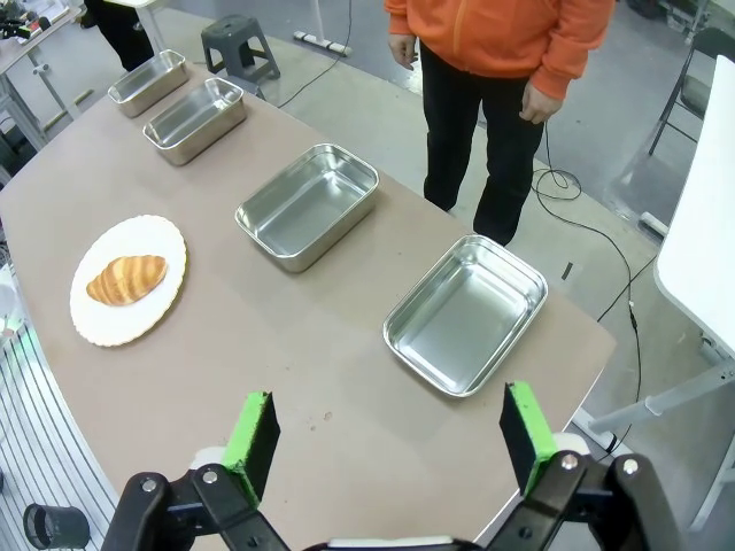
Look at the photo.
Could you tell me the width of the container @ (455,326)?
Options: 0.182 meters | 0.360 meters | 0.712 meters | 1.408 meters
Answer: 0.182 meters
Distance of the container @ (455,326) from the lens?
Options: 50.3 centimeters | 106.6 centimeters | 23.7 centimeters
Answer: 50.3 centimeters
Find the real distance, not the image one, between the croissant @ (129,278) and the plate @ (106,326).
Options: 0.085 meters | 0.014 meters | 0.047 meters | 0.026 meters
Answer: 0.085 meters
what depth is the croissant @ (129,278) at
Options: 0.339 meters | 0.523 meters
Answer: 0.523 meters
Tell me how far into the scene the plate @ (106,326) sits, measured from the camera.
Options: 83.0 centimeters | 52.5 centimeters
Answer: 52.5 centimeters
